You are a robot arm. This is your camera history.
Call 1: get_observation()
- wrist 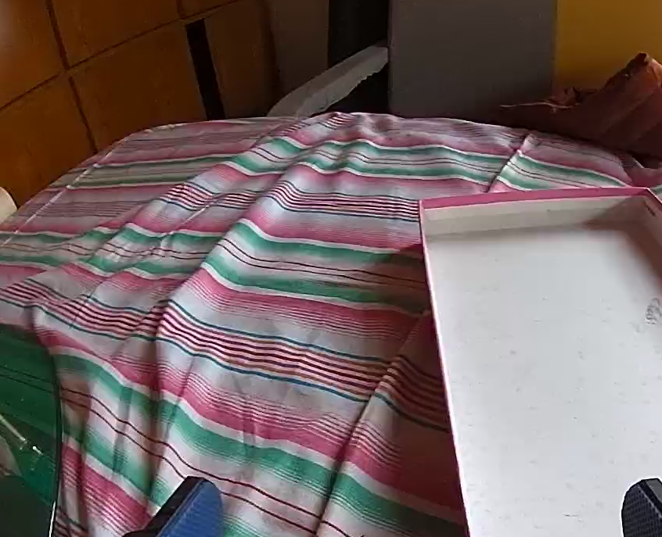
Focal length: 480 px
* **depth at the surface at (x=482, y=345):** 10.3 inches.
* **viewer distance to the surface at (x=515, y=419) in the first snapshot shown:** 8.6 inches.
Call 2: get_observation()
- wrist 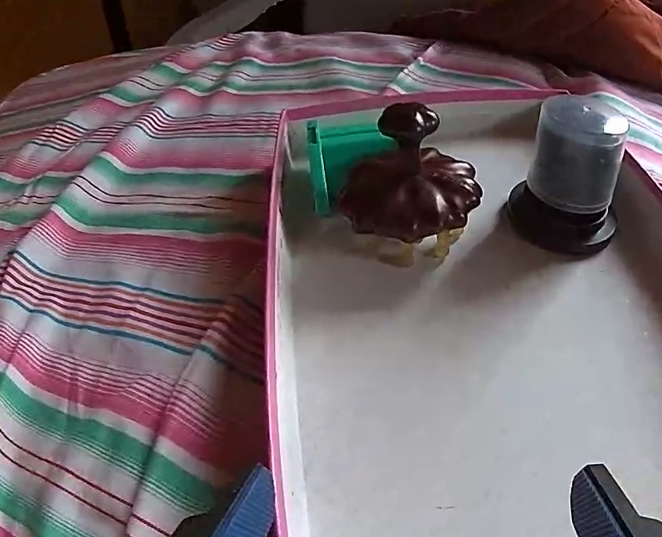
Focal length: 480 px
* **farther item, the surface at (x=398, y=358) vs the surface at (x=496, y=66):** The surface at (x=496, y=66).
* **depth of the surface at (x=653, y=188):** 8.0 inches.
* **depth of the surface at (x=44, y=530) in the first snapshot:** 8.8 inches.
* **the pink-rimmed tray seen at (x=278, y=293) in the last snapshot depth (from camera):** 7.5 inches.
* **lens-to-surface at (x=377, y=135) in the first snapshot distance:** 21.4 inches.
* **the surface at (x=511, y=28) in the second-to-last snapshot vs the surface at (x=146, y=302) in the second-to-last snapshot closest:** The surface at (x=146, y=302) in the second-to-last snapshot.
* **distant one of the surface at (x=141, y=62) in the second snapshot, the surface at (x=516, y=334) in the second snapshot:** The surface at (x=141, y=62) in the second snapshot.
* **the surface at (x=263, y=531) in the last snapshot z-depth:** 4.1 inches.
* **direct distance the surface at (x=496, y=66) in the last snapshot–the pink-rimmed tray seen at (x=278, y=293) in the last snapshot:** 12.6 inches.
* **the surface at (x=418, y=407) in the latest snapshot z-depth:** 6.6 inches.
